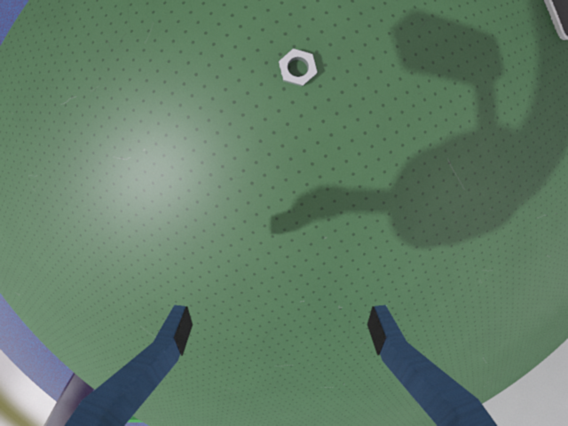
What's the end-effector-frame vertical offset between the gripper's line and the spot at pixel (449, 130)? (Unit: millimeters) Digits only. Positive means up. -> +70
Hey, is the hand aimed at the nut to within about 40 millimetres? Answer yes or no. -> No
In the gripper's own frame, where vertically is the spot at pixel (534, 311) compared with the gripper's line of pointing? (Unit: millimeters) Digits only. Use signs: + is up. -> -106
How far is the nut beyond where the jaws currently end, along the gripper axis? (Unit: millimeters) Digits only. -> 56
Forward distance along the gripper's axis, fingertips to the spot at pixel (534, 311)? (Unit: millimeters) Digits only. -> 55
